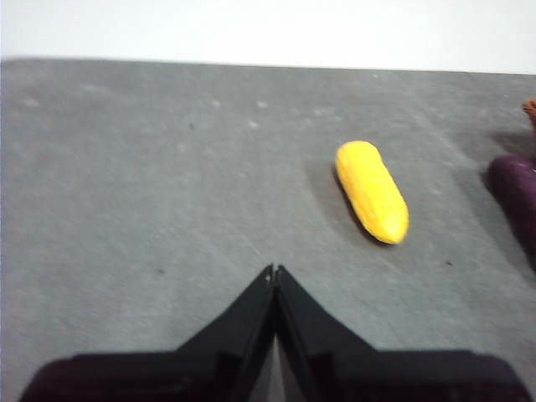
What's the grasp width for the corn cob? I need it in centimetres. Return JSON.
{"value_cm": 4.3}
